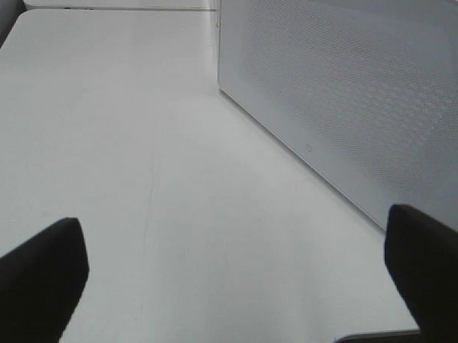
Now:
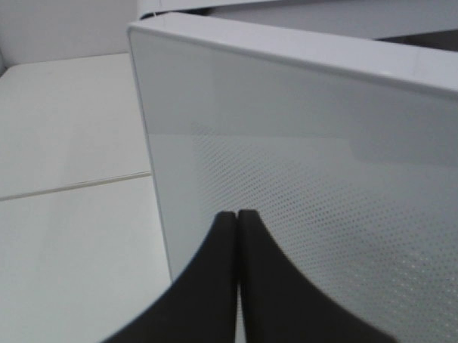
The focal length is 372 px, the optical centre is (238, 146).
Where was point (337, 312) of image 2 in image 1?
on the gripper
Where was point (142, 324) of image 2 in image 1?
on the gripper
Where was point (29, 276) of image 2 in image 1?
[130, 53]
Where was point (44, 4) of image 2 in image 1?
out of view
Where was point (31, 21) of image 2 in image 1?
out of view
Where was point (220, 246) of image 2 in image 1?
on the gripper
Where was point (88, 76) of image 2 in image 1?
out of view
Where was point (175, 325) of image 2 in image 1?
on the gripper
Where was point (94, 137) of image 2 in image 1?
out of view
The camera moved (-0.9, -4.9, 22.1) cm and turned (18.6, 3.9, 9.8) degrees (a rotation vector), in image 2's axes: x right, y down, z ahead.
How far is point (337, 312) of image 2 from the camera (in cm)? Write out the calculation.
Match in image 1: it moves with the camera, so can't triangulate
Depth by eye ≈ 6.7 cm
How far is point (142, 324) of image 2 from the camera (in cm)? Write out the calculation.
Match in image 1: it moves with the camera, so can't triangulate
Depth by eye ≈ 6.4 cm
